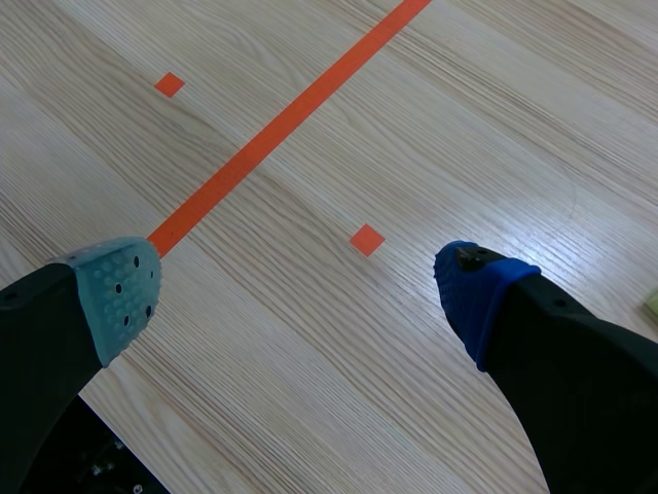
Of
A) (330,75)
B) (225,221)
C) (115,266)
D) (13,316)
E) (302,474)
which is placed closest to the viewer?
(13,316)

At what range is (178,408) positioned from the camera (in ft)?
0.862

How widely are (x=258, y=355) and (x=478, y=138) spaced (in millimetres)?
250

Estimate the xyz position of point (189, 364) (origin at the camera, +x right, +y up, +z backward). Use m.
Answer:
(-0.099, -0.081, -0.272)

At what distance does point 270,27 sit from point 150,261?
0.334 metres

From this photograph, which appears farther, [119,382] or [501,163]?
[501,163]

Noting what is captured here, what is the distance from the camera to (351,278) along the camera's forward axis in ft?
0.971

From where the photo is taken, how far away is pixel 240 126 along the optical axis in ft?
1.110

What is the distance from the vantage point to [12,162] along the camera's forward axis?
32.0 centimetres

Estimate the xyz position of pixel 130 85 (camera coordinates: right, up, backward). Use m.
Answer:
(-0.180, 0.140, -0.349)

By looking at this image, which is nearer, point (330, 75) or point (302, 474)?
point (302, 474)

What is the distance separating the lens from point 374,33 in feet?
1.239

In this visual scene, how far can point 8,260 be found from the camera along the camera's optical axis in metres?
0.292

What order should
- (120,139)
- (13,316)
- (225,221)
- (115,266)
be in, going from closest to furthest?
(13,316) < (115,266) < (225,221) < (120,139)

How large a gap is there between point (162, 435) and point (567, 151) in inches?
14.87

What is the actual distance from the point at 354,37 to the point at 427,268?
9.06 inches

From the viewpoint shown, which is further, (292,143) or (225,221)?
(292,143)

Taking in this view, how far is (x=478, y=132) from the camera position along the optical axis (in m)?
0.343

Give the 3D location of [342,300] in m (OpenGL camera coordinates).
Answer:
(0.005, -0.039, -0.290)

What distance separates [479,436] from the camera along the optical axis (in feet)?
0.860

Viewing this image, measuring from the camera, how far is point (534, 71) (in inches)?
14.46

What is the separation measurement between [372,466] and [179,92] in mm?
331

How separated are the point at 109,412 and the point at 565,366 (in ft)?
0.920
